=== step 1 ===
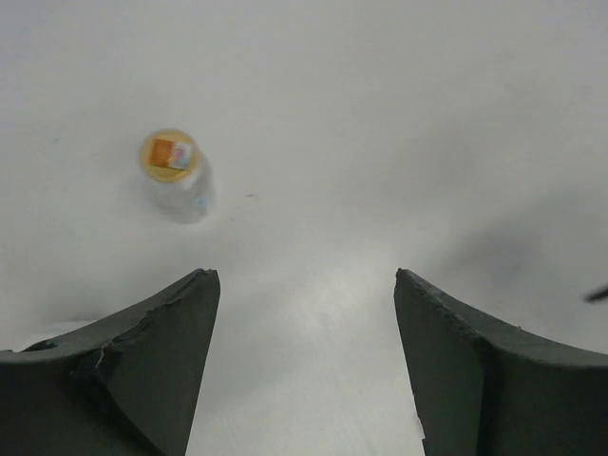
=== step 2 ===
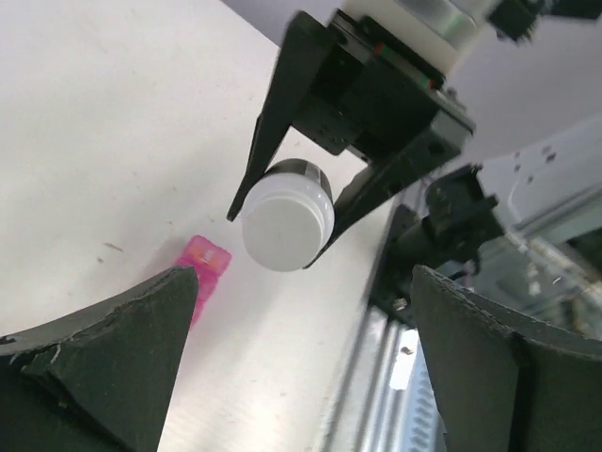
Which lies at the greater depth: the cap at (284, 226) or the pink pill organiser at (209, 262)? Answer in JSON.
{"value": "pink pill organiser"}

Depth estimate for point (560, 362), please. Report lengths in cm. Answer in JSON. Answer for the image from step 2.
{"value_cm": 6.2}

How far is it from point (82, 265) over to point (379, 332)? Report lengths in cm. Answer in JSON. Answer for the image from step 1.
{"value_cm": 26.4}

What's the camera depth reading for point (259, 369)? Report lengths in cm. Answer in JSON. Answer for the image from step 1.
{"value_cm": 31.6}

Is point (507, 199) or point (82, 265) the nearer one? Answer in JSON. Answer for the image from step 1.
{"value": "point (82, 265)"}

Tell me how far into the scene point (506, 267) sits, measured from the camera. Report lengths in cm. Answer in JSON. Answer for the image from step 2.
{"value_cm": 64.3}

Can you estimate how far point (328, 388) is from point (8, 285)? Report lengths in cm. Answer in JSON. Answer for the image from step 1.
{"value_cm": 27.6}

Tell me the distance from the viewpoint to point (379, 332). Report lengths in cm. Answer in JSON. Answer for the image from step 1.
{"value_cm": 34.2}

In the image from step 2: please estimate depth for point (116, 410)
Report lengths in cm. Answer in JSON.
{"value_cm": 8.8}

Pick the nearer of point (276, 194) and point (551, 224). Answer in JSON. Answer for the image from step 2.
{"value": "point (276, 194)"}

